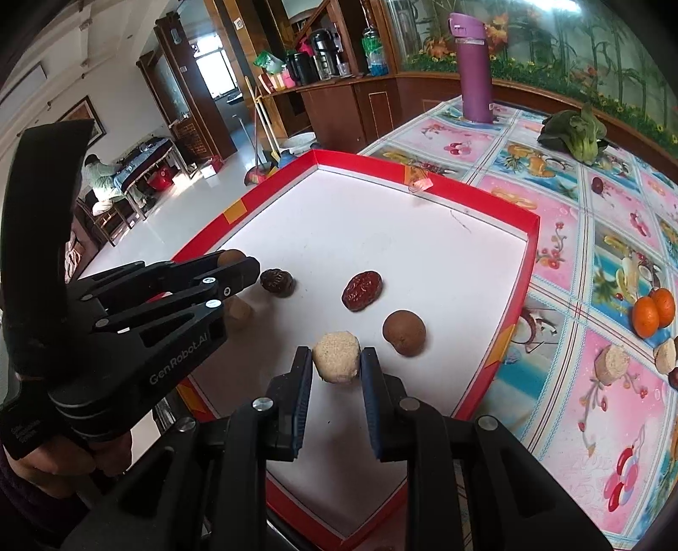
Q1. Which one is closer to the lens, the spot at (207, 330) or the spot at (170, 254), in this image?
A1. spot at (207, 330)

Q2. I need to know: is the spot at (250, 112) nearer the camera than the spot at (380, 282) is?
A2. No

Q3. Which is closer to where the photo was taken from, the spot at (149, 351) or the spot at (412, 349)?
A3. spot at (149, 351)

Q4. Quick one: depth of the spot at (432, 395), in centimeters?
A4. 13.0

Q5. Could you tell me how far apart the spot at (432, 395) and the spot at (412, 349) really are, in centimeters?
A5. 2.9

